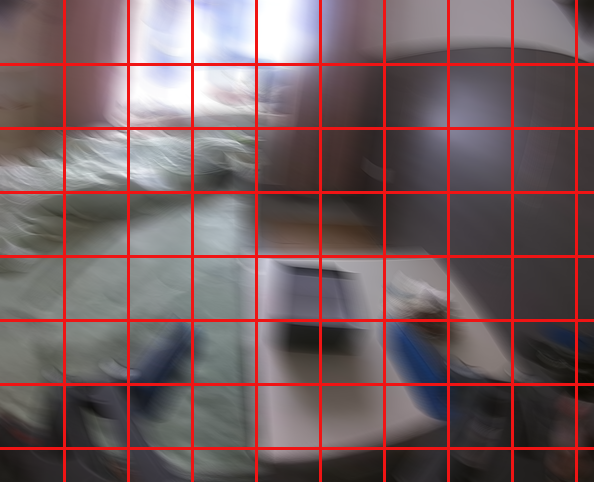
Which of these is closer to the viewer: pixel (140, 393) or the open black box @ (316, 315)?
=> pixel (140, 393)
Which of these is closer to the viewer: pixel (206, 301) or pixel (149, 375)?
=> pixel (149, 375)
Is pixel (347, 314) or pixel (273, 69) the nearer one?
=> pixel (347, 314)
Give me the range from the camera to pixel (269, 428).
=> 8.2 inches
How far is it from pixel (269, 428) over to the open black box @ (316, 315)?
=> 7.4 inches
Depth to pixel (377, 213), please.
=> 59.8 inches
